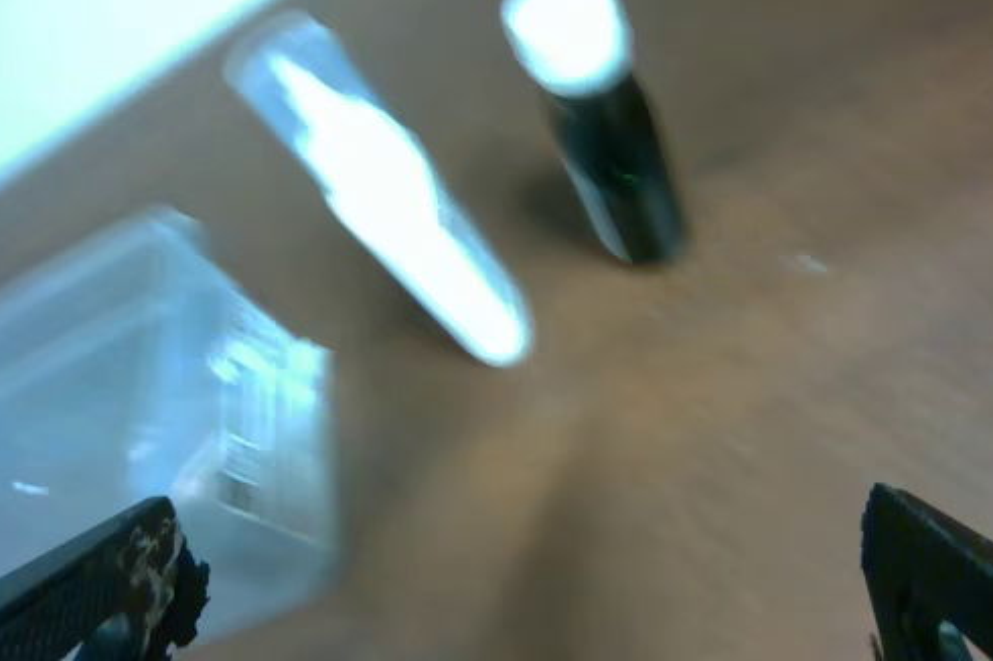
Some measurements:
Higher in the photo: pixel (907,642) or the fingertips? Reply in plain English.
In the photo, the fingertips appear higher than pixel (907,642).
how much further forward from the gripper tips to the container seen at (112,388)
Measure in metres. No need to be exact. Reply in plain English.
Measured along the approach axis, the fingertips are short of the container seen at (112,388) by 0.19 metres.
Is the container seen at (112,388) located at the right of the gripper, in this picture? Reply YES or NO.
NO.
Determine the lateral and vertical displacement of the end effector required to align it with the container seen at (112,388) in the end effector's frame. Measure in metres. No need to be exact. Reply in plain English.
In gripper coordinates, pointing the fingers straight at the container seen at (112,388) calls for a shift of 0.18 metres to the left and 0.10 metres down.
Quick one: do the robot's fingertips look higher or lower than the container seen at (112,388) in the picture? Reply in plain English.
In the picture, the robot's fingertips appear lower than the container seen at (112,388).
